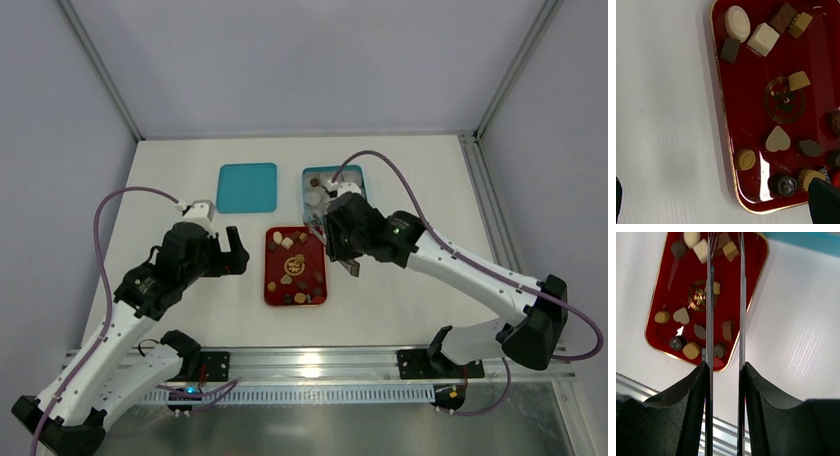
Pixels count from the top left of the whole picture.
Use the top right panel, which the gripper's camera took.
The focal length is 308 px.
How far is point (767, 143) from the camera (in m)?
0.334
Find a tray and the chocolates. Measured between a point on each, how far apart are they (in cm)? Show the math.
Tray: pixel (822, 47), depth ≈ 36.7 cm
Chocolates: pixel (763, 39), depth ≈ 33.1 cm
Offset in the image plane ≈ 7.6 cm
Depth offset = 36.7 - 33.1 = 3.6 cm
Distance = √(offset in the image plane² + depth offset²) = √(7.6² + 3.6²) = 8.4 cm
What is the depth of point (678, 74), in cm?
32.1
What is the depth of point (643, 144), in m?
0.312
